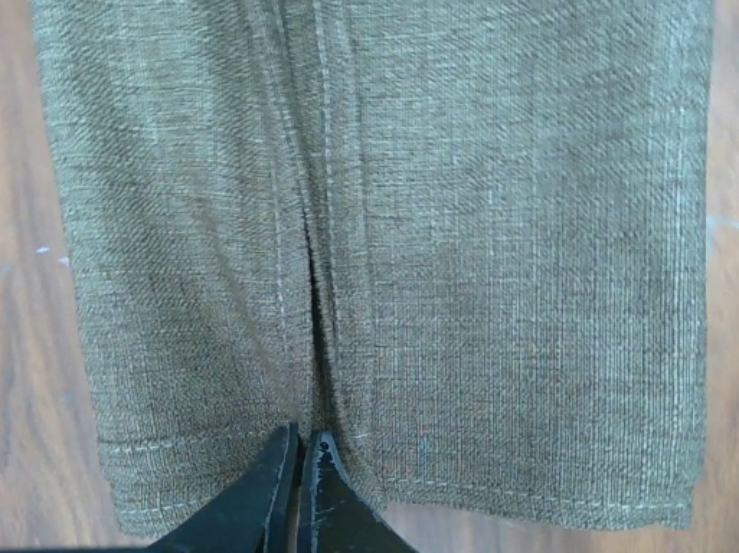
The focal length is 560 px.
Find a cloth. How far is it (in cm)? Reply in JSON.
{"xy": [404, 223], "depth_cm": 14.0}
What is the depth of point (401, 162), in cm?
13.8
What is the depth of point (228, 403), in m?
0.146
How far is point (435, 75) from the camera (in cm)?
13.5
